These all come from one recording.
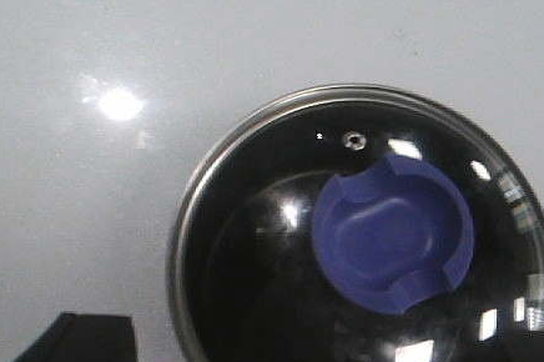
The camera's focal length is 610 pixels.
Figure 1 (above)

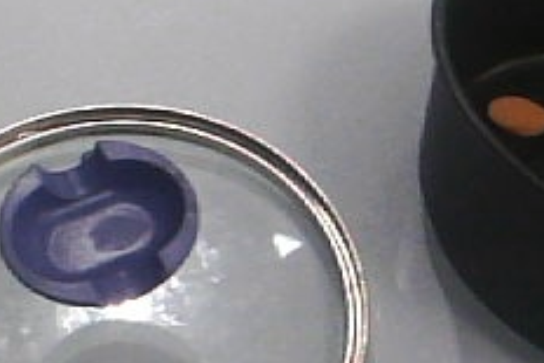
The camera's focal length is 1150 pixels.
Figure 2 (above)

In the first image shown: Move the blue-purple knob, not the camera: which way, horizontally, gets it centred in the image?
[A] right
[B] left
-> B
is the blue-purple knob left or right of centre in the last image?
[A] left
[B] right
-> A
